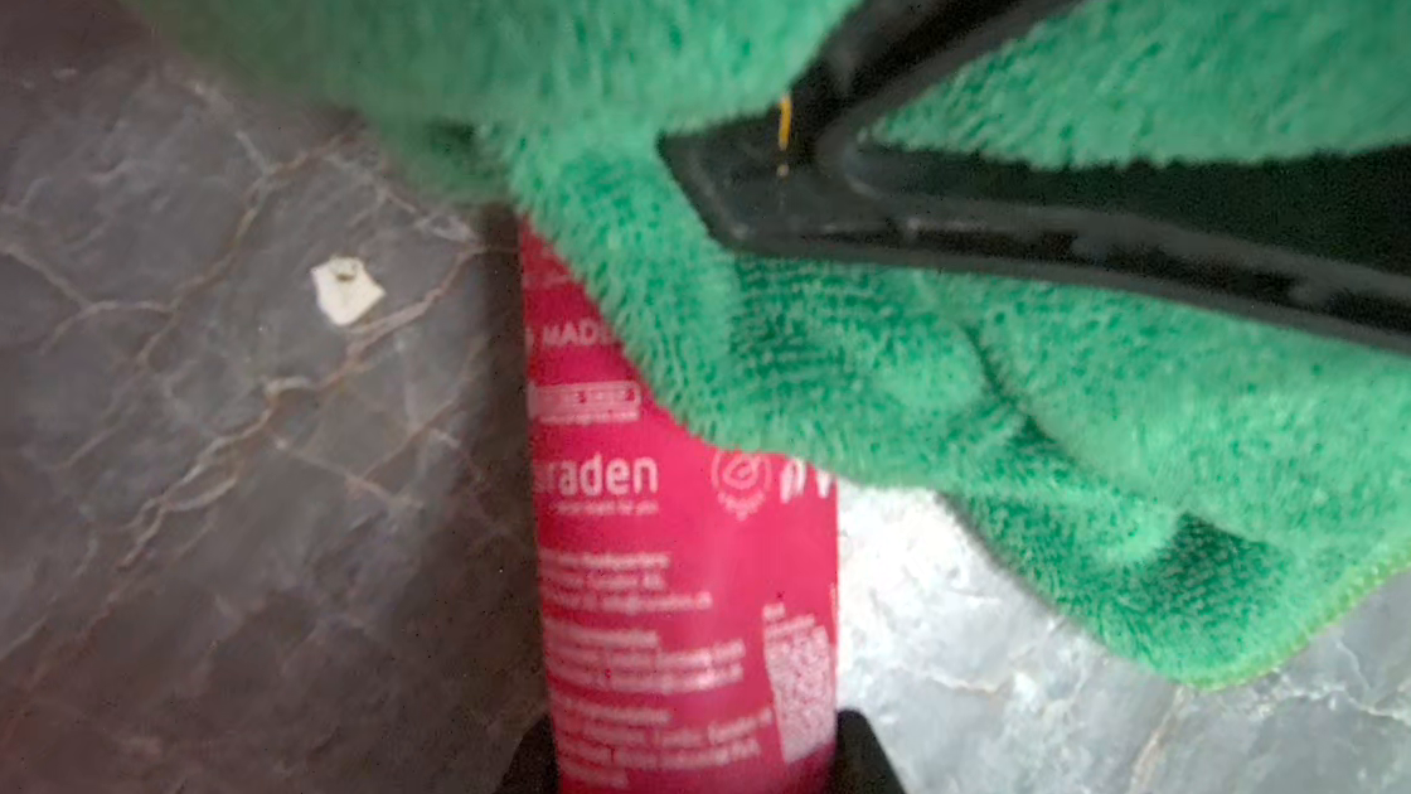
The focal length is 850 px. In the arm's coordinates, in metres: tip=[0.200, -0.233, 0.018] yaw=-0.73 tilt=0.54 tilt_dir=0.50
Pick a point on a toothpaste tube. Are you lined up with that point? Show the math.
Toothpaste tube: pixel (680, 601)
Where the gripper would land: (698, 758)
Offset right in the image ≈ -0.006 m
Offset up in the image ≈ 0.023 m
Image right, in the arm's axes = (cos(yaw), sin(yaw)) = (cos(-0.73), sin(-0.73)) = (0.745, -0.667)
Image up, in the arm's axes = (-sin(yaw), cos(yaw)) = (0.667, 0.745)
Move = offset right · image right + offset up · image up = -0.006 · (0.745, -0.667) + 0.023 · (0.667, 0.745) = (0.011, 0.021) m
Goal = tip + move = (0.200, -0.233) + (0.011, 0.021) = (0.211, -0.212) m
Length of the move = √(0.011² + 0.021²) = 0.024 m
Lined up (within 0.02 m)? 0.024 ≥ 0.02, so no
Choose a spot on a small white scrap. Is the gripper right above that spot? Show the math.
Small white scrap: pixel (347, 293)
Where the gripper would land: (698, 758)
Offset right in the image ≈ -0.039 m
Offset up in the image ≈ 0.050 m
Image right, in the arm's axes = (cos(yaw), sin(yaw)) = (cos(-0.73), sin(-0.73)) = (0.745, -0.667)
Image up, in the arm's axes = (-sin(yaw), cos(yaw)) = (0.667, 0.745)
Move = offset right · image right + offset up · image up = -0.039 · (0.745, -0.667) + 0.050 · (0.667, 0.745) = (0.004, 0.063) m
Goal = tip + move = (0.200, -0.233) + (0.004, 0.063) = (0.204, -0.170) m
Length of the move = √(0.004² + 0.063²) = 0.063 m
Lined up (within 0.02 m)? 0.063 ≥ 0.02, so no
